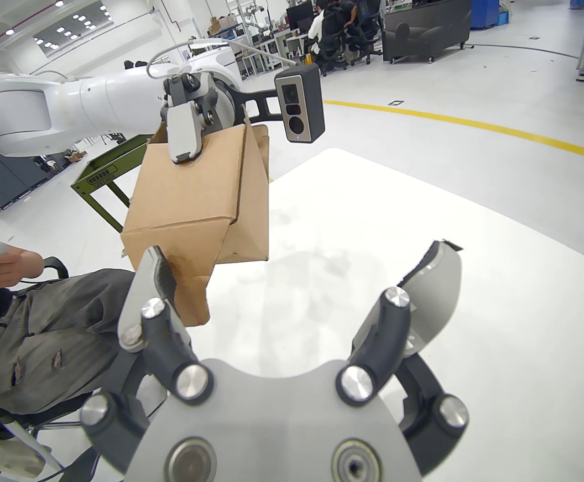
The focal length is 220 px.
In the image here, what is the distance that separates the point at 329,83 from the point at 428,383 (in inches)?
162.24

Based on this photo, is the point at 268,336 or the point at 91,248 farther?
the point at 91,248

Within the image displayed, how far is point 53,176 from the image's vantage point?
371.0 cm

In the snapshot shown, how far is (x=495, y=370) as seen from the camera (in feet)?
0.699

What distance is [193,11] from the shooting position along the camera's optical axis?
4003 millimetres

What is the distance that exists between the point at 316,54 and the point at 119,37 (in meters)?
3.940

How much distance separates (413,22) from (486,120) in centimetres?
270.7

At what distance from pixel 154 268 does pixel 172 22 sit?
6271 mm

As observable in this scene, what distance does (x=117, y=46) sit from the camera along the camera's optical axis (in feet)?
13.157

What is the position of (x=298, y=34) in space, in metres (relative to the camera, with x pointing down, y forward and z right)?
(-3.324, 3.427, 0.311)

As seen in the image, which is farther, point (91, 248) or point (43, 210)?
point (43, 210)

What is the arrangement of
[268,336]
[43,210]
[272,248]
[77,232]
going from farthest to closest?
1. [43,210]
2. [77,232]
3. [272,248]
4. [268,336]

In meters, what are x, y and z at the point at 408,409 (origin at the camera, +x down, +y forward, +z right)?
(0.062, 0.071, 0.046)

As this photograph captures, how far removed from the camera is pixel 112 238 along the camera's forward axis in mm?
2015

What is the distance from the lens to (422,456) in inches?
2.05

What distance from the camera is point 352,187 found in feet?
1.619

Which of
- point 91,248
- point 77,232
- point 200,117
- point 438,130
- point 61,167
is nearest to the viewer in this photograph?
point 200,117

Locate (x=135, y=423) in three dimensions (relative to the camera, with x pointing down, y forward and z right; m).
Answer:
(0.057, 0.061, -0.043)

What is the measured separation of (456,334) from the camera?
25.0 centimetres

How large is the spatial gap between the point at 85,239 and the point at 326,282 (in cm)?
274.5

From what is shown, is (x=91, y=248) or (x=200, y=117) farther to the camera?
(x=91, y=248)

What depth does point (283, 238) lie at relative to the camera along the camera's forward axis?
464mm

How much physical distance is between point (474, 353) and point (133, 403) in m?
0.331
